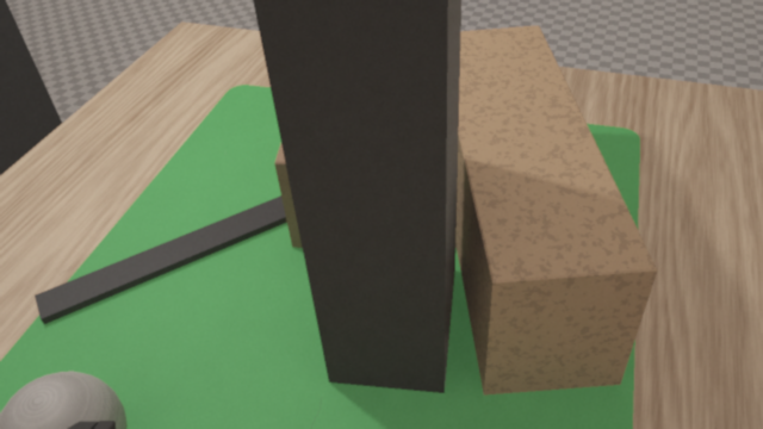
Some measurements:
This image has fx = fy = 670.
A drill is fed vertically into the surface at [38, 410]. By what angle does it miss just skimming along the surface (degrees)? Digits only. 80
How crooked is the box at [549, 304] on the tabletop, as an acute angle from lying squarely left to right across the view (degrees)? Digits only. 87
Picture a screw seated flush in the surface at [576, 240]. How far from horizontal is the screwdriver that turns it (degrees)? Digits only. 90
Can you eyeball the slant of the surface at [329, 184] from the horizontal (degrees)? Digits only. 90
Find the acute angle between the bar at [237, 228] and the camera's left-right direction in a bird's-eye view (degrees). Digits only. 30
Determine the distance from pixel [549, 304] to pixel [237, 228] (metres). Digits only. 0.227
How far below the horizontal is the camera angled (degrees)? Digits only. 42
